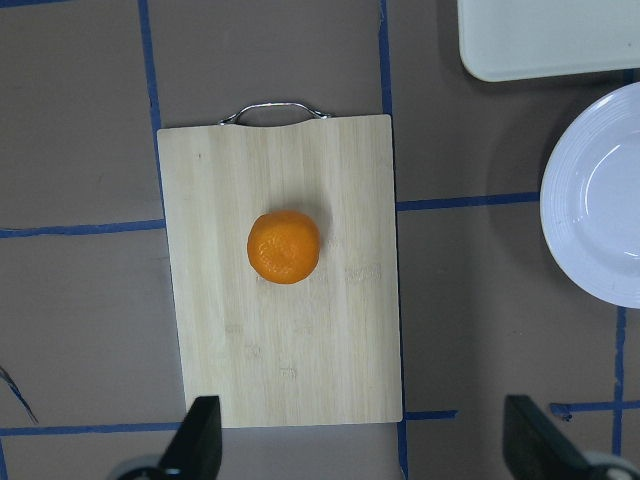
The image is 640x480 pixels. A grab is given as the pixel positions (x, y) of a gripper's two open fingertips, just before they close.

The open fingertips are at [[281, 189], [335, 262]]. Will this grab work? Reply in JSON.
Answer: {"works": false, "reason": "slips"}

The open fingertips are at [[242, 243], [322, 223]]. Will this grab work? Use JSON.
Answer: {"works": true}

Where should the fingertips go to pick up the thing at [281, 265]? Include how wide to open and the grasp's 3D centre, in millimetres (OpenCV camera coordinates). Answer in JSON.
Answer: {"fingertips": [[248, 216], [320, 273]], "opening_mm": 90, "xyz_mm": [-39, 6, 452]}

